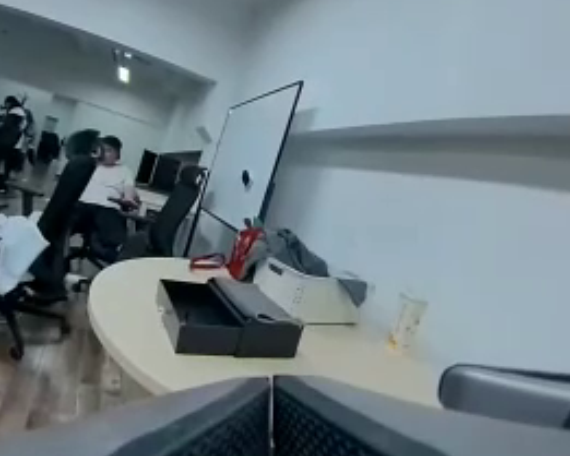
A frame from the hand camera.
<question>Tell me the distance from the viewpoint to point (350, 142).
(a) 158cm
(b) 241cm</question>
<answer>a</answer>
<question>depth of point (457, 330)
(a) 145cm
(b) 93cm</question>
<answer>b</answer>
<question>delta depth point (86, 243) vs point (254, 177)?
(a) 154cm
(b) 67cm
(c) 232cm
(d) 101cm</question>
<answer>b</answer>
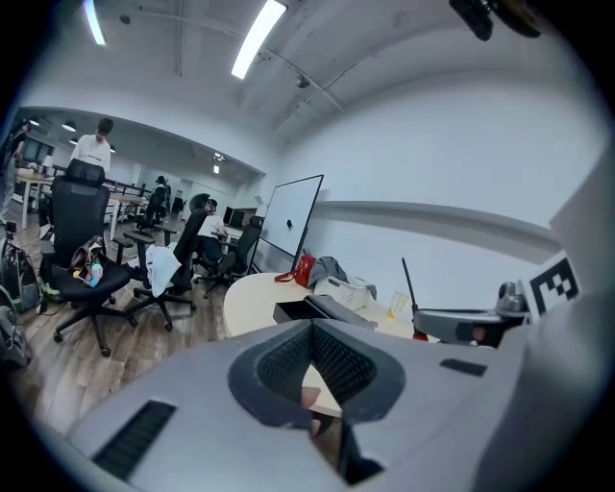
<question>Tell me the distance from the viewpoint to point (208, 241).
(a) 181cm
(b) 321cm
(c) 571cm</question>
<answer>a</answer>
<question>depth of point (329, 222)
(a) 105cm
(b) 153cm</question>
<answer>b</answer>
<question>delta depth point (248, 209) vs point (177, 245)?
(a) 603cm
(b) 2916cm
(c) 274cm
(d) 1326cm</question>
<answer>c</answer>
